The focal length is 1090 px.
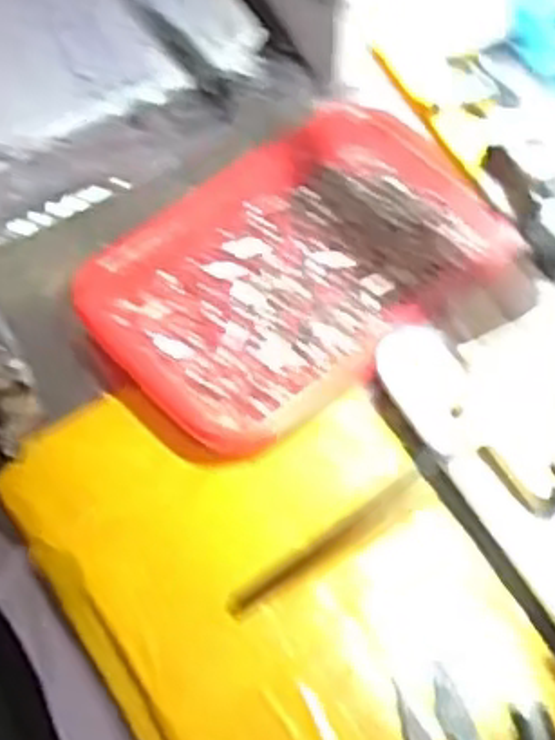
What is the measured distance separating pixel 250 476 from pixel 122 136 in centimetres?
19.4

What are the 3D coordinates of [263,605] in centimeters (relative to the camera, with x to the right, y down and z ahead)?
(-0.5, 8.1, 37.3)

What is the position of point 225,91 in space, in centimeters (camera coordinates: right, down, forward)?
(-2.4, -13.1, 51.9)

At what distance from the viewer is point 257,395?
42.3 centimetres

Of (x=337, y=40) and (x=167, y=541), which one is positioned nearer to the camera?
(x=167, y=541)

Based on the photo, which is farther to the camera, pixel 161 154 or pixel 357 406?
pixel 161 154

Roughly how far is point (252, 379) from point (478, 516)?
10.5 cm

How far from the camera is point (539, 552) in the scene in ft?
1.214

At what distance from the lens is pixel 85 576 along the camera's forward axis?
388 mm

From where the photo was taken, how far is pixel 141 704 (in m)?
0.363

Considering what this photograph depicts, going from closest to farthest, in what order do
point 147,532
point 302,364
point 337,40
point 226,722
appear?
point 226,722
point 147,532
point 302,364
point 337,40

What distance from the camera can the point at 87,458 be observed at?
0.411m

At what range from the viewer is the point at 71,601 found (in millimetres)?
386

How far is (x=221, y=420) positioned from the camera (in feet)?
1.364

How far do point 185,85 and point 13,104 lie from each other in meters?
0.082

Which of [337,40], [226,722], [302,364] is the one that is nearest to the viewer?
[226,722]

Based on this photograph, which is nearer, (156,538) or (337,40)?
(156,538)

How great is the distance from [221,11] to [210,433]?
0.242 m

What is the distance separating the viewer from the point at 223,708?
35.9 centimetres

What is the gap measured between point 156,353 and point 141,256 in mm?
43

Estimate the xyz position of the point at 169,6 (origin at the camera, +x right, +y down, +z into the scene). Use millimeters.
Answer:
(-54, -183, 555)

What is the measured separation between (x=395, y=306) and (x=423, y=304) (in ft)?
0.039

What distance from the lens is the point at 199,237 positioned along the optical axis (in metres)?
0.460
